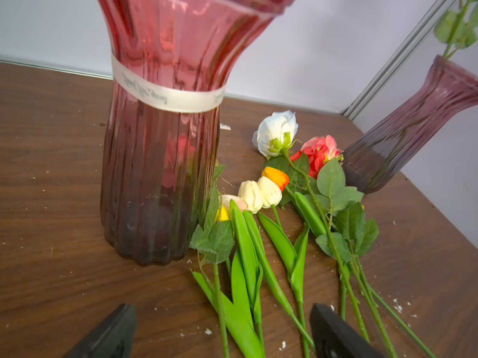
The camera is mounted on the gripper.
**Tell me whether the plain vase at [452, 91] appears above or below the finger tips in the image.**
The plain vase at [452, 91] appears above the finger tips in the image.

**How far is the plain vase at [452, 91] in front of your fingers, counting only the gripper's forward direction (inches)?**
About 10 inches along the axis.

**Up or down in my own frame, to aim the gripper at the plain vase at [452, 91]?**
Shift up.

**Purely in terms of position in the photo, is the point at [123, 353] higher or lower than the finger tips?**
The point at [123, 353] is lower in the photo.

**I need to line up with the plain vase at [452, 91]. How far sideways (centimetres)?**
33 centimetres to the right, roughly.

